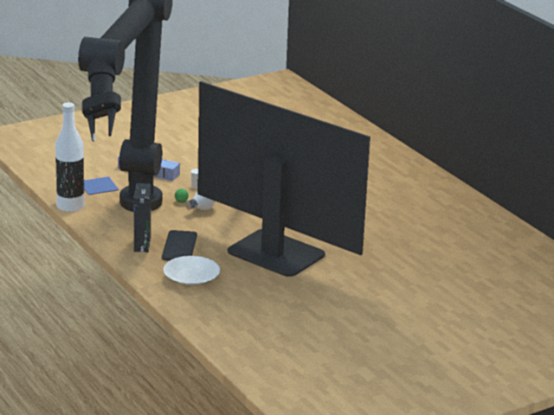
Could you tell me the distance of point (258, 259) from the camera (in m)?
4.286

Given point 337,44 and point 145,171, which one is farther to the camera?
point 337,44

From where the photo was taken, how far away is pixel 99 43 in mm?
4195

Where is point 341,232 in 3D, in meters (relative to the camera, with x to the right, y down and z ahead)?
(0.163, 0.062, 4.170)

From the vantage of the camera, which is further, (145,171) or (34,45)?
(34,45)

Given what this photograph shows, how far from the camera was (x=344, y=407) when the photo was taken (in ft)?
12.155

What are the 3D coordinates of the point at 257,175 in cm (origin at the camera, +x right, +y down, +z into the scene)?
(-5.0, -8.4, 427.6)

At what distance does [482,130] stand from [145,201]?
1011mm

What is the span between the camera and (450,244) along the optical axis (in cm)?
442.1

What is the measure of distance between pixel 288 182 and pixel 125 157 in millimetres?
513

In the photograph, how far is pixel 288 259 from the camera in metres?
4.292

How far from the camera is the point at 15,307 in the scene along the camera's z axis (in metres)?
5.575

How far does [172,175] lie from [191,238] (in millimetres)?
364

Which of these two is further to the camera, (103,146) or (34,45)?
(34,45)

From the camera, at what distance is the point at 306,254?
4.320 m

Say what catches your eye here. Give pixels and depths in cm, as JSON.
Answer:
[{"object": "bottle", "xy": [69, 164], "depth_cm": 445.2}, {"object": "box", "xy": [142, 217], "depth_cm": 427.5}]

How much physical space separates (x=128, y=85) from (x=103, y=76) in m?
3.178

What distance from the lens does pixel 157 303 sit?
4.087 m
